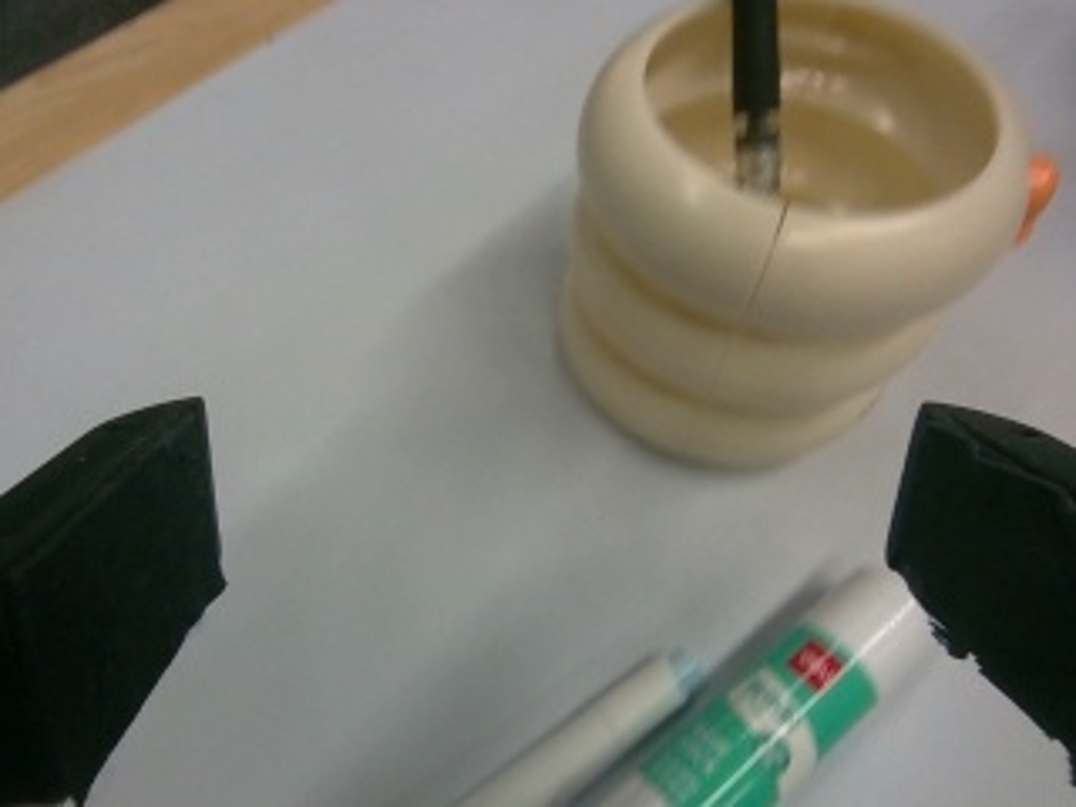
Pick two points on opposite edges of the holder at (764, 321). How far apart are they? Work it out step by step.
Real span ≈ 10.2 cm
Opposite edges: (606, 67), (912, 350)
Span in pixels = √((912 - 606)² + (350 - 67)²) = 417 px
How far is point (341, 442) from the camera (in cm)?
23.5
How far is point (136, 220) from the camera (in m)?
0.285
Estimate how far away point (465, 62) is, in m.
0.329
